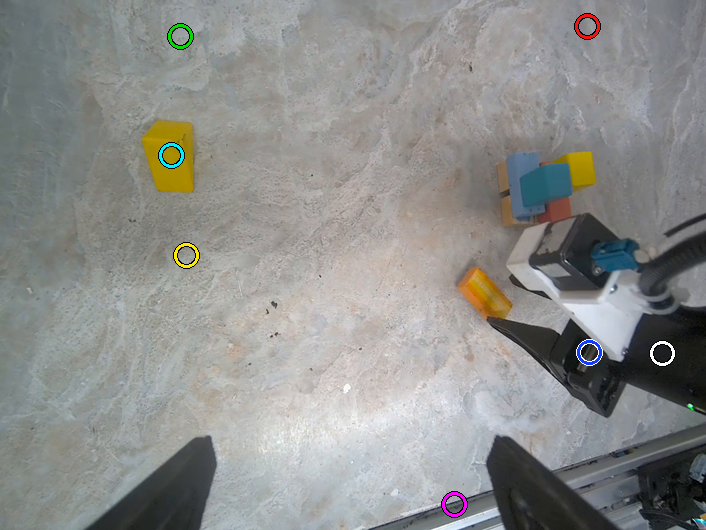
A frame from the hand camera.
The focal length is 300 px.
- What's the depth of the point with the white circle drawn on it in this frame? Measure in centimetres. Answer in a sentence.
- Its depth is about 18.6 centimeters.
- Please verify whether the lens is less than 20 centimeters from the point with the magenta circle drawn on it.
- No.
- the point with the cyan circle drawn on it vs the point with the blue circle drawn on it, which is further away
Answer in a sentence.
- the point with the cyan circle drawn on it
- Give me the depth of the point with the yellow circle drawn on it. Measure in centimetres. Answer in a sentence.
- The camera is 26.1 centimeters from the point with the yellow circle drawn on it.
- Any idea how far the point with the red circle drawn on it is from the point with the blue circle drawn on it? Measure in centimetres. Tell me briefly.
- About 39.5 centimeters.
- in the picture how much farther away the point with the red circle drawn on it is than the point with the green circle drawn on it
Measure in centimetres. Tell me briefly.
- 10.9 centimeters behind.
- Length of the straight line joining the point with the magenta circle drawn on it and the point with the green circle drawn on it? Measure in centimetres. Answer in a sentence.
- That's roughly 49.7 centimeters.
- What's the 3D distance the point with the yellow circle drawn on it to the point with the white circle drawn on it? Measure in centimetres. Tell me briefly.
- About 35.7 centimeters.
